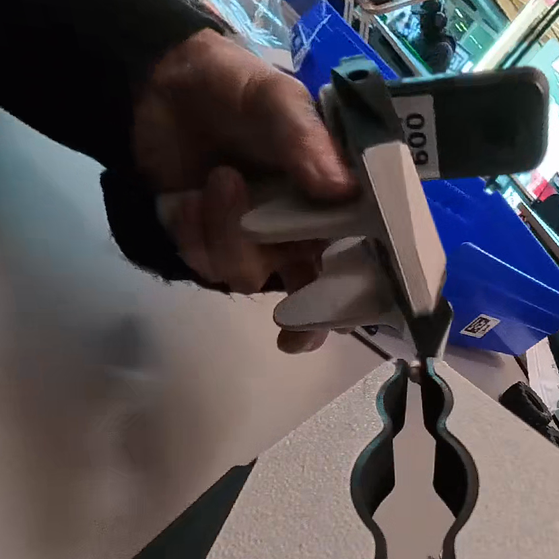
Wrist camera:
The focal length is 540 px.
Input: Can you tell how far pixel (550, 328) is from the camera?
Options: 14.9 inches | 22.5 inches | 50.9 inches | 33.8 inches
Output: 22.5 inches
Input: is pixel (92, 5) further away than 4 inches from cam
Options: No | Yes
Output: Yes
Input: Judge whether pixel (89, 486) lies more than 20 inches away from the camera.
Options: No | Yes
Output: No
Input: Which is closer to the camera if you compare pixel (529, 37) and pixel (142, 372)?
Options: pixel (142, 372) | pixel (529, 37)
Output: pixel (142, 372)
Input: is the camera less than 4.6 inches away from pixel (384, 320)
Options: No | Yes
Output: No
